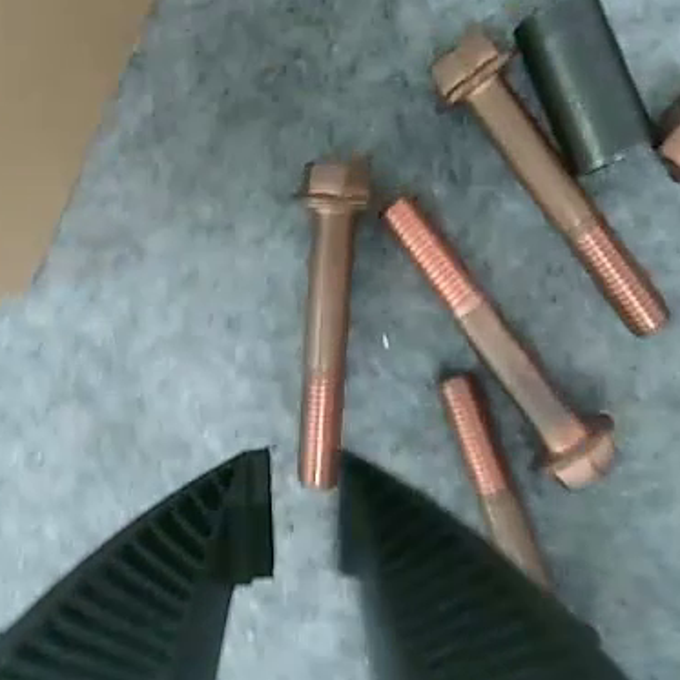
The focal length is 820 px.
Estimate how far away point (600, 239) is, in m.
0.177
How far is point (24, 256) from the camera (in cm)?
18.9
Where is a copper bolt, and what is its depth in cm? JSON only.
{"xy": [465, 75], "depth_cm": 17.1}
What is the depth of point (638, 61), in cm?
18.0
